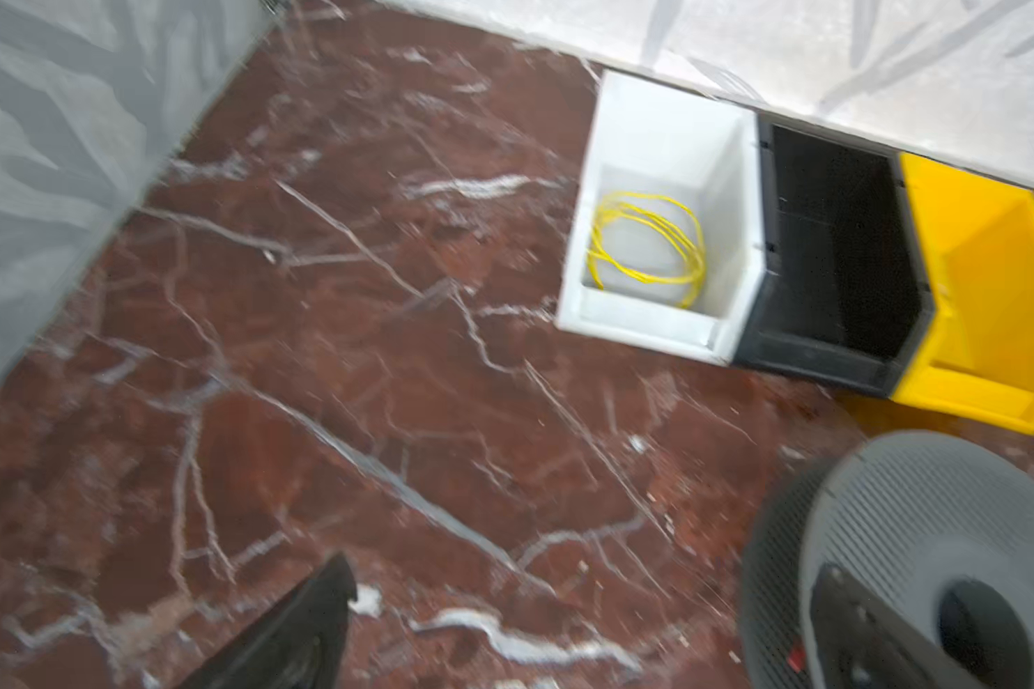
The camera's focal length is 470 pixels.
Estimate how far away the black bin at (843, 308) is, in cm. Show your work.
Physical span ≈ 18.2 cm
Edge pixels: (829, 382), (854, 140)
Span in the image = √((854 − 829)² + (382 − 140)²) = 243 px
Distance from the camera = focal length × physical span ÷ span in the image = 470 × 18.2 ÷ 243 = 35.2 cm
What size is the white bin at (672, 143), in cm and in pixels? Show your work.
Physical span ≈ 18.8 cm
Edge pixels: (644, 347), (700, 97)
Span in the image = √((700 − 644)² + (347 − 97)²) = 256 px
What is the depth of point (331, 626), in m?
0.090
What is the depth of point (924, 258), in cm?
32.5
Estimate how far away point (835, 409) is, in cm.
35.3
